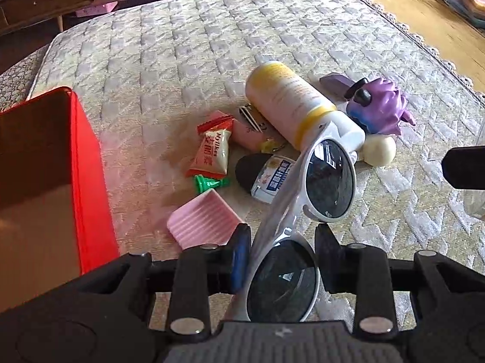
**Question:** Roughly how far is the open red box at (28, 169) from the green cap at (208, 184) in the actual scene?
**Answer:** ~0.179 m

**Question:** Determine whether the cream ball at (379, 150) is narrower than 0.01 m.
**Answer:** Nope

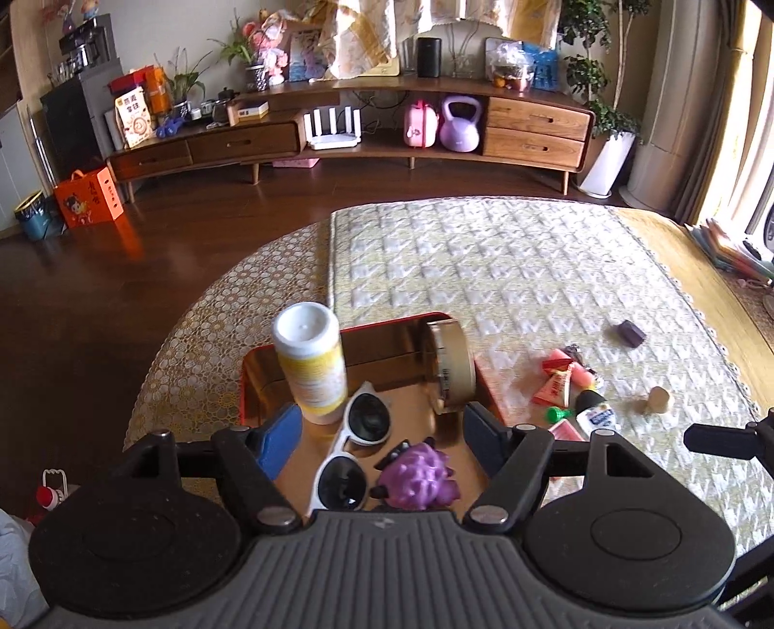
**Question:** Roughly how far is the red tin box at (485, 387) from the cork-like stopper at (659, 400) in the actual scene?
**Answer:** ~0.209 m

